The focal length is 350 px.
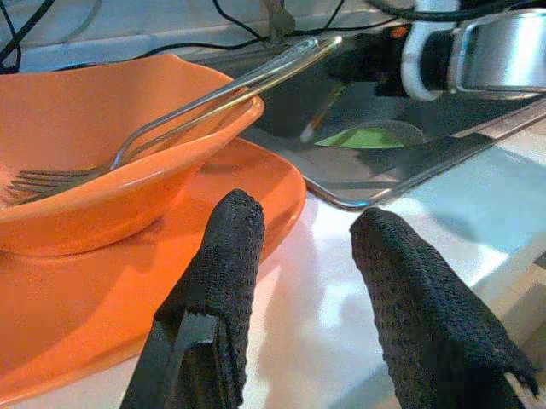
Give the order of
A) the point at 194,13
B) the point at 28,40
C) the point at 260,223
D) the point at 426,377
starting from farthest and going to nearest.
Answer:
the point at 194,13, the point at 28,40, the point at 260,223, the point at 426,377

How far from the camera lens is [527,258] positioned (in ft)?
0.64

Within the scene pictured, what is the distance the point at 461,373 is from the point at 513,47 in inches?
8.66

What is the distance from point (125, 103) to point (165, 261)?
5.05 inches

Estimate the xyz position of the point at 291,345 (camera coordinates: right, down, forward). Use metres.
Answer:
(0.006, 0.057, 0.140)

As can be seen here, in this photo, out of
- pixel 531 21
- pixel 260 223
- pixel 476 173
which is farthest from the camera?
pixel 476 173

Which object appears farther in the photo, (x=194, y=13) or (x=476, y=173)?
(x=194, y=13)

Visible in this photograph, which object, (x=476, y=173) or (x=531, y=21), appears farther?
(x=476, y=173)

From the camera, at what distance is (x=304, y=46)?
16.4cm

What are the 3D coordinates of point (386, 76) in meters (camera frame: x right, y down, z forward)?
(0.085, -0.101, 0.264)

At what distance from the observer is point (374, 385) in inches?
5.16

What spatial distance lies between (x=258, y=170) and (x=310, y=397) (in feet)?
0.41

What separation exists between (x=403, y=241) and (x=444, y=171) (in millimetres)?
192

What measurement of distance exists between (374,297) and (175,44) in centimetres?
55.6

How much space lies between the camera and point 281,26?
0.55 m

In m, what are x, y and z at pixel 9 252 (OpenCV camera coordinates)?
(-0.125, 0.021, 0.159)

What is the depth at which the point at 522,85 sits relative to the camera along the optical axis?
0.20 meters

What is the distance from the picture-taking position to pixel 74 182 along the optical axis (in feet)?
0.62

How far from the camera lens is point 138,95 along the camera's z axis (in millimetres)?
230

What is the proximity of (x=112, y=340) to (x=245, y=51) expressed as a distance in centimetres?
54.3

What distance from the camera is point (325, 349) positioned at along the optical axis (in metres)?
0.14

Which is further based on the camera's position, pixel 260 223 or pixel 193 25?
pixel 193 25

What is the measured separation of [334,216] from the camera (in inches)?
7.96
